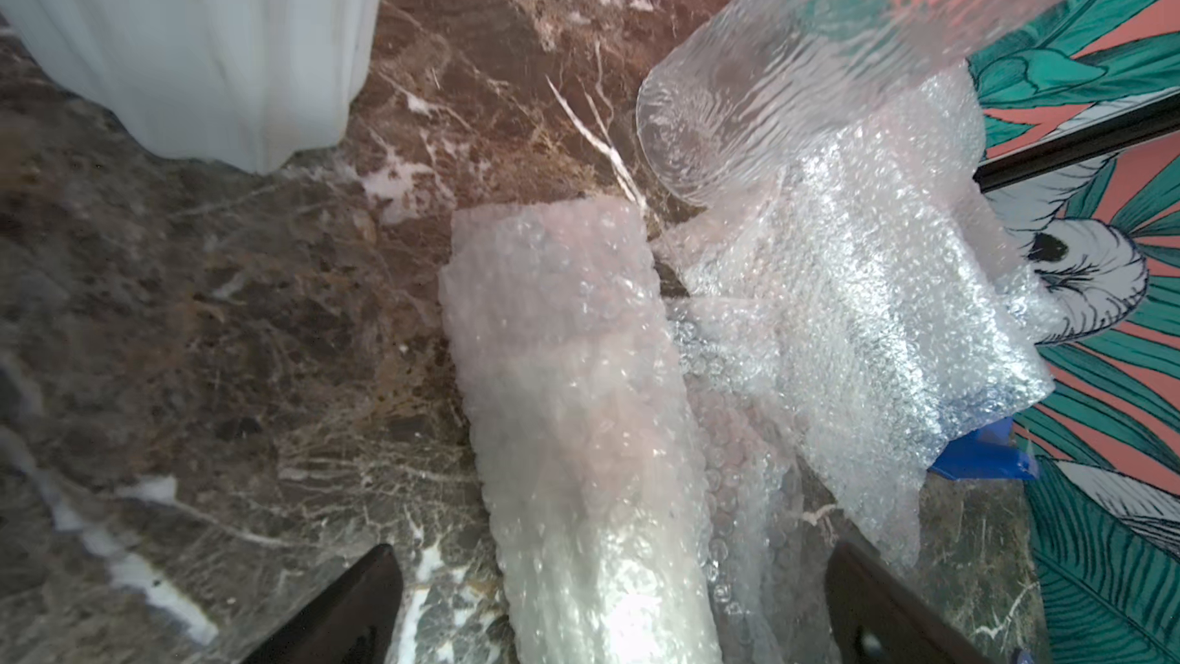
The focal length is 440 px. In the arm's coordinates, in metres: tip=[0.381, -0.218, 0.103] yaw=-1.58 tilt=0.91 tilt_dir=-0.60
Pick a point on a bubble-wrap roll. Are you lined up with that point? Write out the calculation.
Bubble-wrap roll: pixel (589, 457)
Where the gripper would land if lowered straight down: (497, 520)
Gap right in the image ≈ 0.015 m
Gap up in the image ≈ 0.019 m
Image right, in the arm's axes = (cos(yaw), sin(yaw)) = (cos(-1.58), sin(-1.58)) = (-0.009, -1.000)
Image up, in the arm's axes = (-sin(yaw), cos(yaw)) = (1.000, -0.009)
Move = gap right * image right + gap up * image up = 0.015 * (-0.009, -1.000) + 0.019 * (1.000, -0.009) = (0.019, -0.015) m
Goal = tip + move = (0.381, -0.218) + (0.019, -0.015) = (0.400, -0.233) m
Length of the move = sqrt(0.019^2 + (-0.015)^2) = 0.024 m
Lined up (within 0.02 m)? 0.024 >= 0.02, so no
